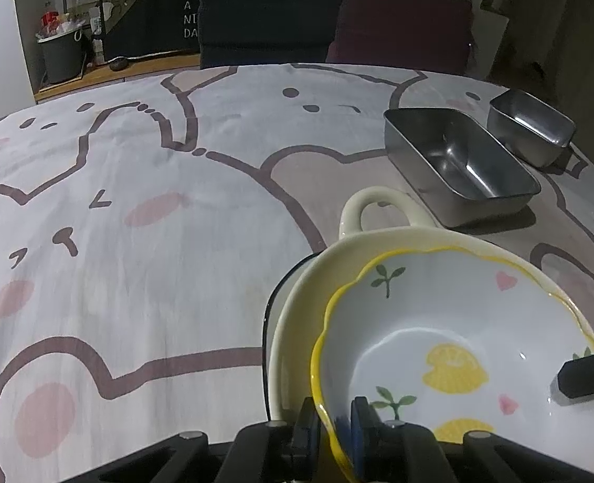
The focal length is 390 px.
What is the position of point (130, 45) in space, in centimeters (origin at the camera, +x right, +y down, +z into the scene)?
(-84.7, -102.8, 169.2)

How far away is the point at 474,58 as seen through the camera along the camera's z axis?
2018 millimetres

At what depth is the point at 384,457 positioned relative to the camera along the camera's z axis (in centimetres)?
8.7

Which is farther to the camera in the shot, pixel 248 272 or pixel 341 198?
pixel 341 198

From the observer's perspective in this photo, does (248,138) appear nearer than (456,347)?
No

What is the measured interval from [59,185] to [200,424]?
0.265 m

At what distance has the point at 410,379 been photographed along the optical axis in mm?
172

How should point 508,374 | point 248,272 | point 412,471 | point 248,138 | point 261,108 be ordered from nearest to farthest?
point 412,471 → point 508,374 → point 248,272 → point 248,138 → point 261,108

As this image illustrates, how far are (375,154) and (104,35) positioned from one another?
190.7cm

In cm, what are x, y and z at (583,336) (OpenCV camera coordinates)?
(14.7, 4.2, 15.8)

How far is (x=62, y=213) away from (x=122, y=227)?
6.9 centimetres

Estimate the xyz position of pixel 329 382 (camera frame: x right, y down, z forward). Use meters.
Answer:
(0.013, 0.058, 0.155)

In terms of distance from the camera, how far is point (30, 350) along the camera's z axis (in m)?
0.207

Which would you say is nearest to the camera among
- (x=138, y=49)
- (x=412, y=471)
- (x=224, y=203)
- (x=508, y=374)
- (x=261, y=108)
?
(x=412, y=471)

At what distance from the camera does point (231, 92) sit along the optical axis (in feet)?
1.452

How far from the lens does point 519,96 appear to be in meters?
0.457

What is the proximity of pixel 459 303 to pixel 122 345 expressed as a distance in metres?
0.197

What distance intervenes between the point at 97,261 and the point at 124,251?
22 mm

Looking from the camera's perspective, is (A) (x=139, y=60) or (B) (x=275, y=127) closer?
(B) (x=275, y=127)

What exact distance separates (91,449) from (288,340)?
5.15 inches

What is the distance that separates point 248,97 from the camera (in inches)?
17.10

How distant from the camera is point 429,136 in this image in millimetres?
371

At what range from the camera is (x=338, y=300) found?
0.564ft
